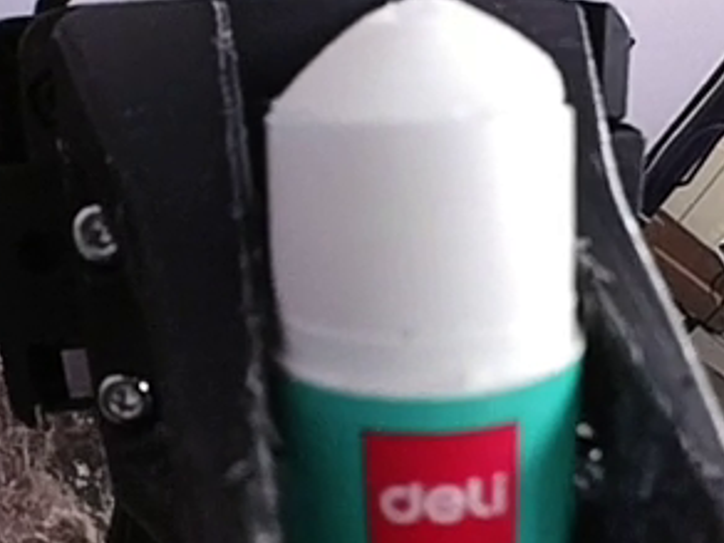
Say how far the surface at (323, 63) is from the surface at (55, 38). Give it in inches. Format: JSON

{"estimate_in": 2.0}

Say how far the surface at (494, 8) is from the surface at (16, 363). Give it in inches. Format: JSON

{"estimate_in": 3.2}

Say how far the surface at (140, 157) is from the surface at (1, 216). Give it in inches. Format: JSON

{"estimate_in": 1.9}

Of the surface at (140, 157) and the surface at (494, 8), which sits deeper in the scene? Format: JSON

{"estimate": "surface at (494, 8)"}

